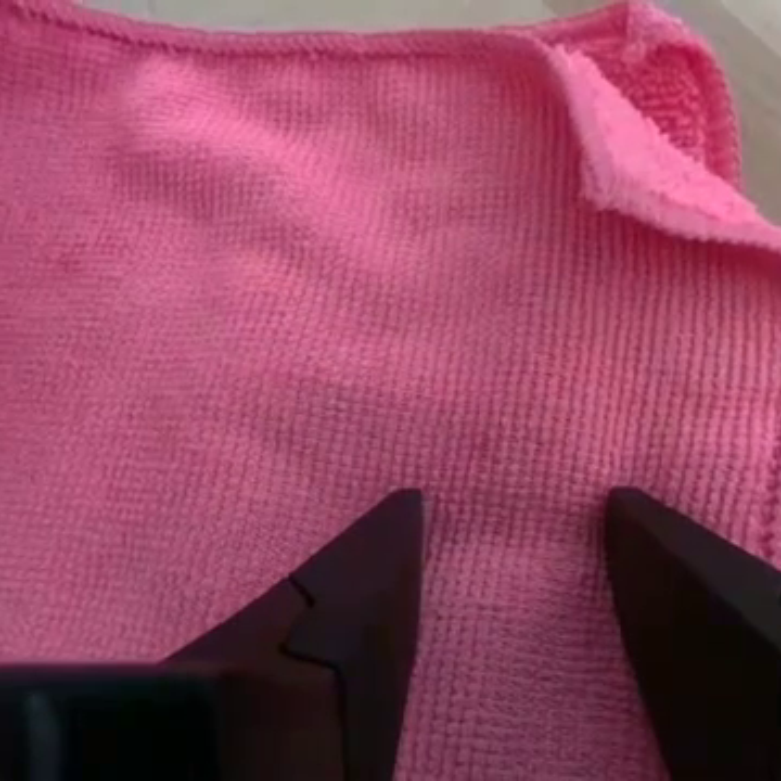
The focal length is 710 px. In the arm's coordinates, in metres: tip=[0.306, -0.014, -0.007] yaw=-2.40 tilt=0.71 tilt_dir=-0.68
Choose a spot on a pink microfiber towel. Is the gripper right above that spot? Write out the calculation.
Pink microfiber towel: at (215, 280)
Spot straight below the gripper: (526, 515)
Offset right in the image ≈ -0.052 m
Offset up in the image ≈ 0.039 m
Image right, in the arm's axes = (cos(yaw), sin(yaw)) = (cos(-2.40), sin(-2.40)) = (-0.737, -0.675)
Image up, in the arm's axes = (-sin(yaw), cos(yaw)) = (0.675, -0.737)
Move = offset right * image right + offset up * image up = -0.052 * (-0.737, -0.675) + 0.039 * (0.675, -0.737) = (0.065, 0.006) m
New position = tip + move = (0.306, -0.014) + (0.065, 0.006) = (0.371, -0.008) m
Distance to move = sqrt(0.065^2 + 0.006^2) = 0.065 m
Lined up (within 0.02 m)? 0.065 >= 0.02, so no
